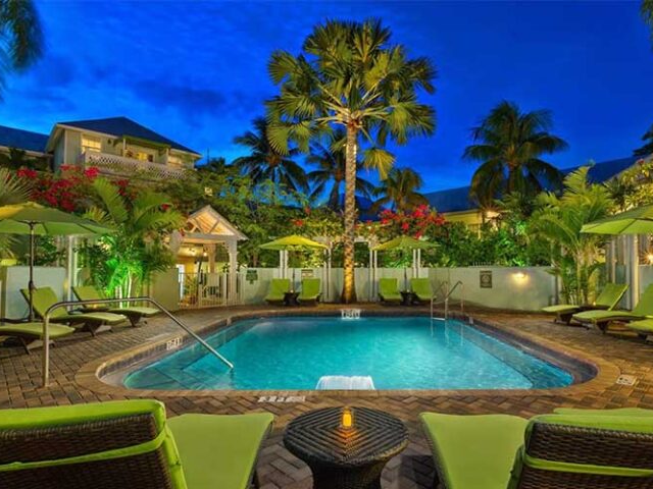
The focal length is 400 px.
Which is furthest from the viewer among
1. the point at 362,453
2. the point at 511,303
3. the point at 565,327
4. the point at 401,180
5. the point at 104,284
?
the point at 401,180

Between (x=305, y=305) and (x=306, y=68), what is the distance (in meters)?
7.69

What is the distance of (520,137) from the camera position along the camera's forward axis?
22031mm

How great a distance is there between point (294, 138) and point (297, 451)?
12.8 metres

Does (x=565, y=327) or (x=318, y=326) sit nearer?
(x=565, y=327)

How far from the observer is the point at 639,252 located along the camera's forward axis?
1062 centimetres

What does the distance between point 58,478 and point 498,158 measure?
79.0ft

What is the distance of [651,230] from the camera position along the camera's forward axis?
6.92 m

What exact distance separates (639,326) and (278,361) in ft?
19.9

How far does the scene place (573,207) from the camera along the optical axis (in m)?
9.60

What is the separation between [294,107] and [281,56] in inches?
67.8

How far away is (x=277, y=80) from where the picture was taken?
13359 millimetres

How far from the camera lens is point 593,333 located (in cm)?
754

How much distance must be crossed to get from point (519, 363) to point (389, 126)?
927 centimetres

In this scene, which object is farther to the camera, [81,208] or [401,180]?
[401,180]

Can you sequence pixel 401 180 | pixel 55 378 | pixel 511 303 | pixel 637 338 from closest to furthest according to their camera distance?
pixel 55 378 < pixel 637 338 < pixel 511 303 < pixel 401 180

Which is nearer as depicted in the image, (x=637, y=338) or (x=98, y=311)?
(x=637, y=338)

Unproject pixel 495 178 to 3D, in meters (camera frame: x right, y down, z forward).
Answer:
(9.60, -3.74, 22.30)

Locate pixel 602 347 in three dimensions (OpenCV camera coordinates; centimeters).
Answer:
(447, 168, 626)

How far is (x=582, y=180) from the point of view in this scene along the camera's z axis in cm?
1065

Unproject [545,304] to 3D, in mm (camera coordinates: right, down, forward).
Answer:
(6601, 1796, 11753)

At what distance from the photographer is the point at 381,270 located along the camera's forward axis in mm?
15188

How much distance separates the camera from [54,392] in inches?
176
